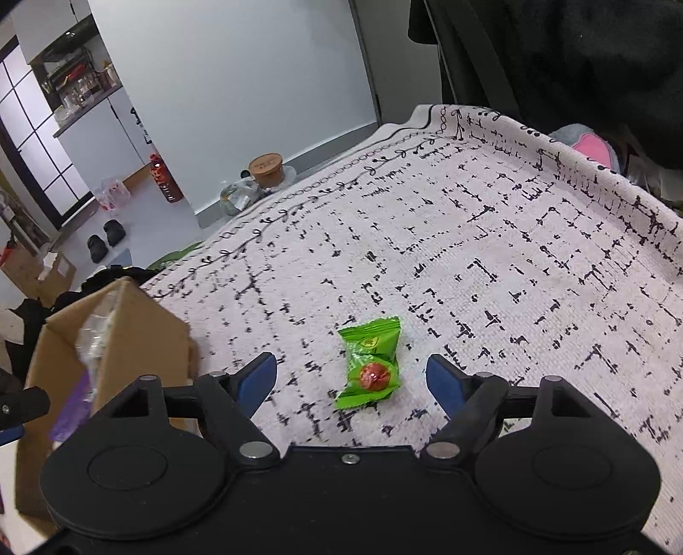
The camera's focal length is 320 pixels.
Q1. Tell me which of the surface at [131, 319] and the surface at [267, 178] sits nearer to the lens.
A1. surface at [131, 319]

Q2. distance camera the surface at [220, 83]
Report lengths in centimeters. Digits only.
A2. 93.9

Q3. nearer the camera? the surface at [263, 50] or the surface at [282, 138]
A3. surface at [263, 50]

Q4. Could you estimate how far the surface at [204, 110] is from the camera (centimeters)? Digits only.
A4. 97.9

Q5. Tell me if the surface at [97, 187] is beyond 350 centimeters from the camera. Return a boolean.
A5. False

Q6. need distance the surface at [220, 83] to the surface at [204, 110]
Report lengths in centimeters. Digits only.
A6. 11.9

